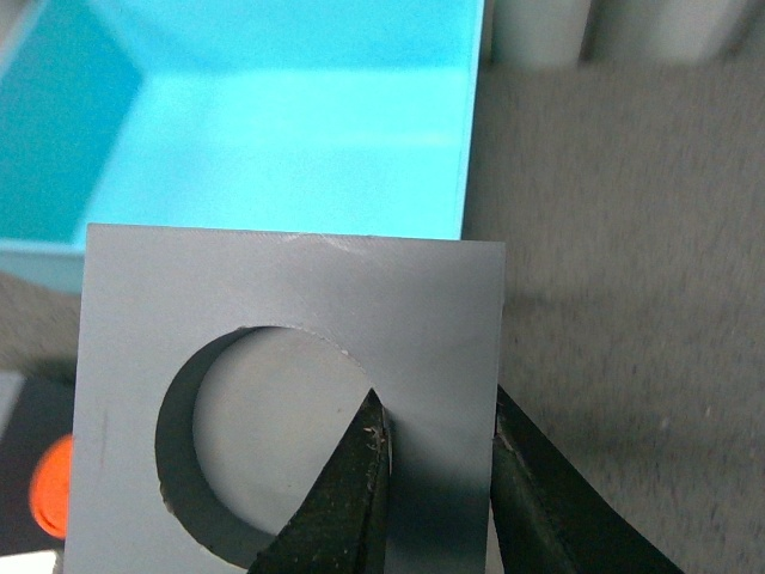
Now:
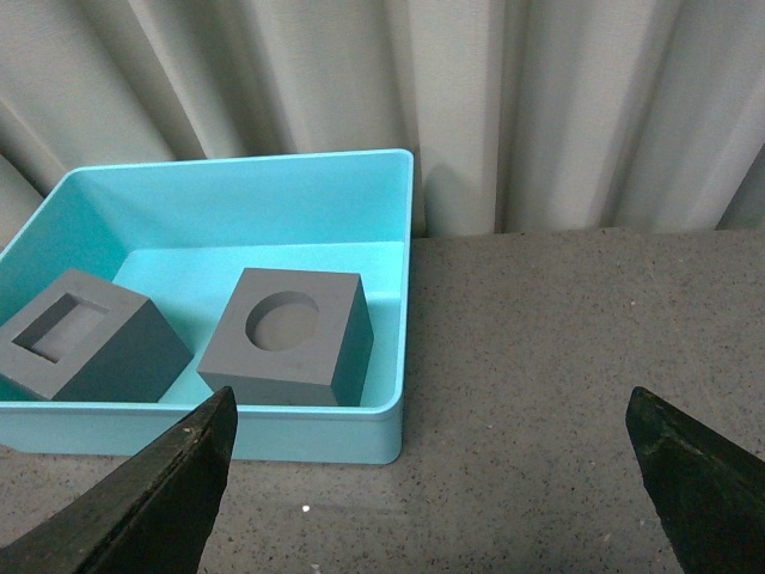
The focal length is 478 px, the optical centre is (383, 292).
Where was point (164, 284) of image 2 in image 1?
[186, 113]
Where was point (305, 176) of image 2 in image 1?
out of view
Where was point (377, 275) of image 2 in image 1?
[429, 110]
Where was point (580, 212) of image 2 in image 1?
[698, 33]
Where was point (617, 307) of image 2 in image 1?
[723, 162]
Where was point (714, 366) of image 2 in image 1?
out of view
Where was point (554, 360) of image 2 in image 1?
[633, 223]
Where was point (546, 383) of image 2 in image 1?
[620, 249]
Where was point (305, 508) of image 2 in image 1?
hidden
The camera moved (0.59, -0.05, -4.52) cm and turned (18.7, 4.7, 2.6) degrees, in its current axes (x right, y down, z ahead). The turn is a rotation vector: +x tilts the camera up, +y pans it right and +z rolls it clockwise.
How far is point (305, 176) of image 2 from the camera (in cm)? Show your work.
In image 1: out of view, so can't triangulate
Depth by eye ~ 42.4 cm
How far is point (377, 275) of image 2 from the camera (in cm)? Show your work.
In image 1: (429, 110)
Lens distortion: small
Corrected for the turn = (429, 110) rotated by (-18.7, -4.7, -2.6) degrees = (383, 274)
Disparity in x = 383 - 377 = 6 px, too small to triangulate
Depth by eye ~ 44.7 cm
